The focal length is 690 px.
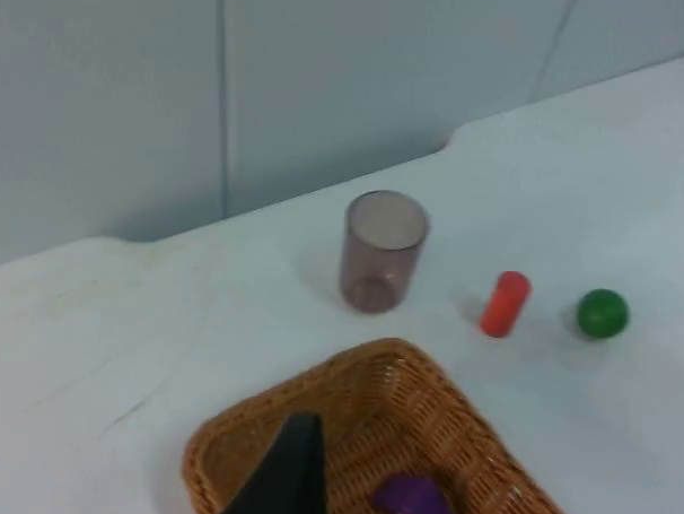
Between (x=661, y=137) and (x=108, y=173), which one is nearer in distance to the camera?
(x=108, y=173)

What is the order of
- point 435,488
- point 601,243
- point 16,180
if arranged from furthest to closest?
point 601,243 > point 16,180 > point 435,488

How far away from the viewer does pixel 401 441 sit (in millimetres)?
537

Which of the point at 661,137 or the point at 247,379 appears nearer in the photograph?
the point at 247,379

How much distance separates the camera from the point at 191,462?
0.456 metres

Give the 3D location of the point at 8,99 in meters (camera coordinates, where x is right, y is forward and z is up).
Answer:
(-0.253, 0.532, 0.119)

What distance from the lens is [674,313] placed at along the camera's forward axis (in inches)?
26.35

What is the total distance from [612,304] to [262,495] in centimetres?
55.9

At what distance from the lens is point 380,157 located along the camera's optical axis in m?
0.814

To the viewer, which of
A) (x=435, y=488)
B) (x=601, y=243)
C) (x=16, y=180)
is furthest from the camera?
(x=601, y=243)

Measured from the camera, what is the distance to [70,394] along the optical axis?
0.549m

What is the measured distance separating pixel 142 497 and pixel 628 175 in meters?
0.627

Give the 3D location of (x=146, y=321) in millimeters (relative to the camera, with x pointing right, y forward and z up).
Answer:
(-170, 603, -56)

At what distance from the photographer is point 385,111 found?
0.759 m

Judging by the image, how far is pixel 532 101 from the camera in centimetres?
89.1

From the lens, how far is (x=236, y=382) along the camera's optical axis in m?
0.570

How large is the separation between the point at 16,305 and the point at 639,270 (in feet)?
1.939

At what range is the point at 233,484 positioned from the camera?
1.619 feet

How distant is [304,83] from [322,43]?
4.2 cm

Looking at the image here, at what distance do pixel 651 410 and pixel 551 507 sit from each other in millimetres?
184

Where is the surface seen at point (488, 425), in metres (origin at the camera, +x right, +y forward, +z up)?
(0.104, 0.493, -0.120)

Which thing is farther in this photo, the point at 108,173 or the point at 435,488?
the point at 108,173

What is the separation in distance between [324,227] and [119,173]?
0.203m
